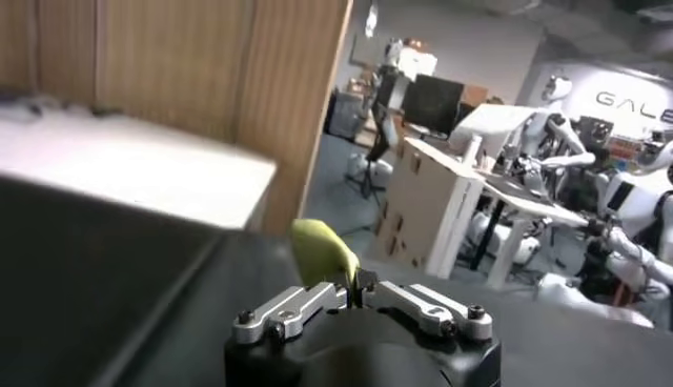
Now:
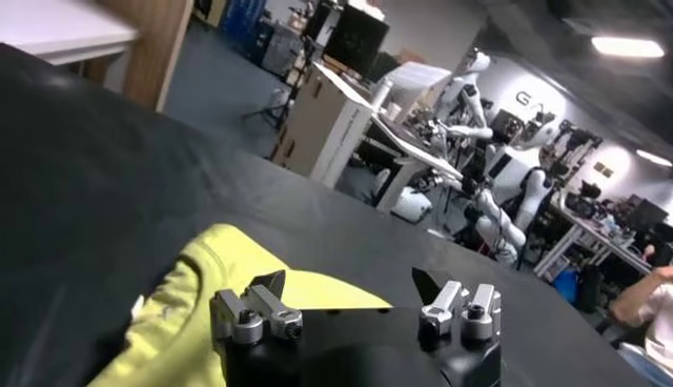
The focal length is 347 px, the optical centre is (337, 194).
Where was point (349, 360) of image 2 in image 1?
on the gripper
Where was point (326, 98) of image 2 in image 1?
[430, 175]
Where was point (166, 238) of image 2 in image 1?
out of view
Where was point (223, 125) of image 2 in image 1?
[319, 206]
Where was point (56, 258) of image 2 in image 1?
out of view
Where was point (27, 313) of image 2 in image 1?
out of view
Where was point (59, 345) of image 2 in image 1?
out of view
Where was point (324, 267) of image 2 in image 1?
out of view
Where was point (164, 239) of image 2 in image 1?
out of view
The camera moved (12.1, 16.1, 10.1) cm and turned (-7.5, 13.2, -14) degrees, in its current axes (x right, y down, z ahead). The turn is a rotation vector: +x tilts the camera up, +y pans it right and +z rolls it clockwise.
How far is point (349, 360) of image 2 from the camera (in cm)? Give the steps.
In image 1: it moves with the camera, so can't triangulate
Estimated depth ~ 14.1 cm
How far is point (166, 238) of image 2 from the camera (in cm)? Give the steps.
In image 1: out of view, so can't triangulate
Estimated depth ~ 35.4 cm
